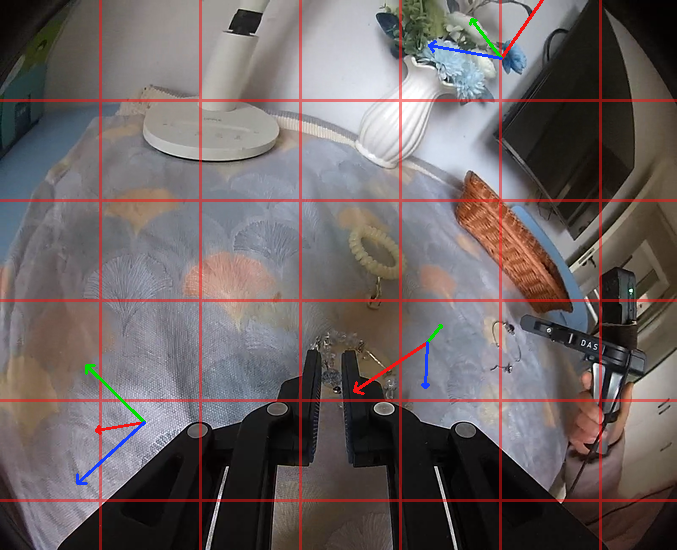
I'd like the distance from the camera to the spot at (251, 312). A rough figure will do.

Approx. 0.14 m.

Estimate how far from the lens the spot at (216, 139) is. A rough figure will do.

Approx. 0.20 m.

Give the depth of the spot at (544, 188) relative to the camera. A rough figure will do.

Approx. 0.46 m.

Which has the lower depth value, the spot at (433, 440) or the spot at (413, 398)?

The spot at (433, 440).

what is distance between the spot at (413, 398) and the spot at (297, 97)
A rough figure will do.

Approx. 0.41 m.

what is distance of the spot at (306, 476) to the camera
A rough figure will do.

Approx. 0.10 m.

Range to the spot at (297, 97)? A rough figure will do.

Approx. 0.32 m.

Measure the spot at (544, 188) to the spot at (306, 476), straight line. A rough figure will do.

Approx. 0.74 m.

